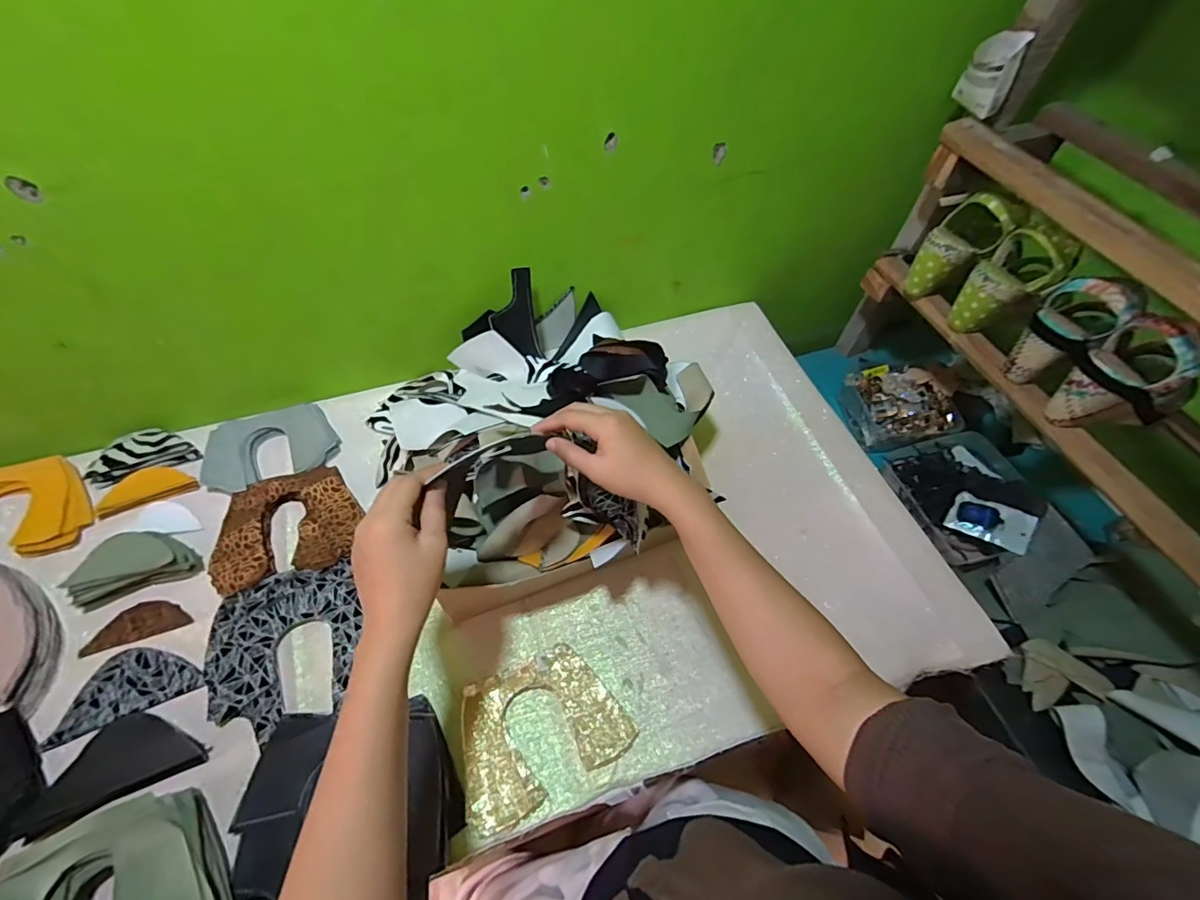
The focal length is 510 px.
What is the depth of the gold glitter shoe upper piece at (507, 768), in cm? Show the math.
Opposite edges: (468, 822), (629, 714)
Physical size: about 20.2 cm
Size in the image = sqrt((629 - 468)^2 + (822 - 714)^2) = 194 px
Distance from the camera = focal length * physical size / size in the image = 510 * 20.2 / 194 = 53.1 cm
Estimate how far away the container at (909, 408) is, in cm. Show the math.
Opposite edges: (846, 420), (951, 390)
Physical size: about 19.2 cm
Size in the image = sqrt((951 - 846)^2 + (420 - 390)^2) = 109 px
Distance from the camera = focal length * physical size / size in the image = 510 * 19.2 / 109 = 89.8 cm
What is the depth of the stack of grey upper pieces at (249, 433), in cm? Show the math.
Opposite edges: (199, 478), (338, 435)
Physical size: about 19.7 cm
Size in the image = sqrt((338 - 199)^2 + (478 - 435)^2) = 145 px
Distance from the camera = focal length * physical size / size in the image = 510 * 19.7 / 145 = 69.3 cm
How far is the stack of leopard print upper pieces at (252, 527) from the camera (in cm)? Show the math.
Opposite edges: (209, 561), (363, 514)
Physical size: about 20.1 cm
Size in the image = sqrt((363 - 209)^2 + (561 - 514)^2) = 161 px
Distance from the camera = focal length * physical size / size in the image = 510 * 20.1 / 161 = 63.7 cm
